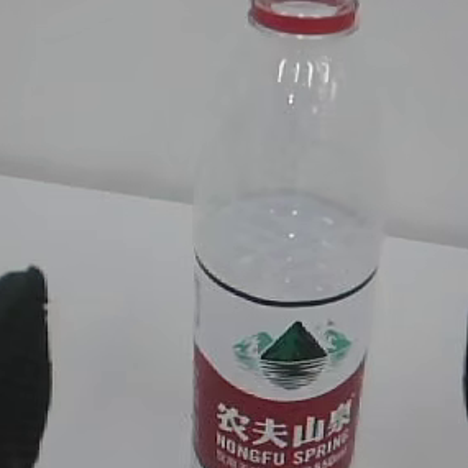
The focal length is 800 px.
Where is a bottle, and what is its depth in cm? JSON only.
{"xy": [288, 186], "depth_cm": 24.4}
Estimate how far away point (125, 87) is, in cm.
51.2
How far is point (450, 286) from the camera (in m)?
0.464
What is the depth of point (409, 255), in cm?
48.8
